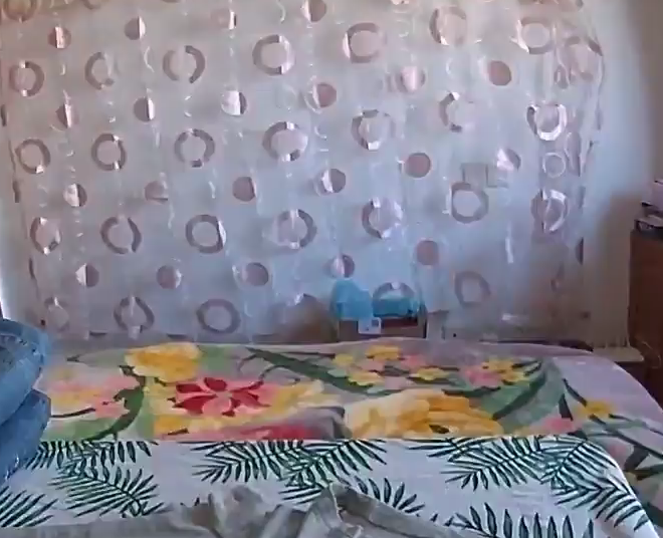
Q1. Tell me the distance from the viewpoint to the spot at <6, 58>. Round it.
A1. About 2.3 m from the camera.

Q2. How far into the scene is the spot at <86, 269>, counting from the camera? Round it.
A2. Roughly 2.4 m.

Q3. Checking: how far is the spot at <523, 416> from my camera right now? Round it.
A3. It's about 1.0 m away.

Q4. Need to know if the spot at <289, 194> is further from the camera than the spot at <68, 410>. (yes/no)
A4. yes

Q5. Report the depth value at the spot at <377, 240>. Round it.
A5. Approximately 2.3 m.

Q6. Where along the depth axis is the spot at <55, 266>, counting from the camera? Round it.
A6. About 2.4 m.

